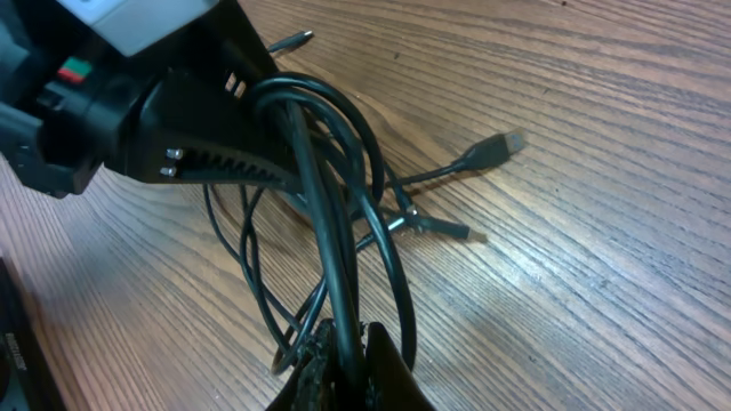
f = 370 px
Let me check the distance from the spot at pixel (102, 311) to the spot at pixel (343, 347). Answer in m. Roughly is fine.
0.36 meters
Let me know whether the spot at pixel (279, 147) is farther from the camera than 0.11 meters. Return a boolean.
true
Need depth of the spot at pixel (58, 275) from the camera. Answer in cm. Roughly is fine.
37 centimeters
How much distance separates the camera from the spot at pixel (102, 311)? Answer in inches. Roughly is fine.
13 inches
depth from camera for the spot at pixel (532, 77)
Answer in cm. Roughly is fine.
24 centimeters
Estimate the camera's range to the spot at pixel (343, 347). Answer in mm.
75 millimeters
